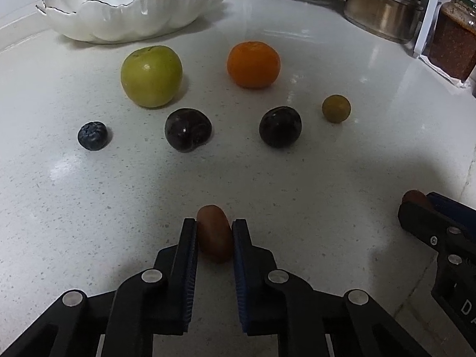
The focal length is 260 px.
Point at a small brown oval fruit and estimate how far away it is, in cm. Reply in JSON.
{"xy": [214, 241], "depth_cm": 11.4}
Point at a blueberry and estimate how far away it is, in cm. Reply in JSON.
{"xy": [94, 136], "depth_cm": 16.3}
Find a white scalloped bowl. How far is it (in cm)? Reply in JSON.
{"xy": [136, 15], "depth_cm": 23.5}
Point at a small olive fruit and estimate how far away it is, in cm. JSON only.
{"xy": [336, 108], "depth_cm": 18.2}
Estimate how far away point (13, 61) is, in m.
0.29
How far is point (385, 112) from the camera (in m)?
0.21
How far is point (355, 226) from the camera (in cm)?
13.2
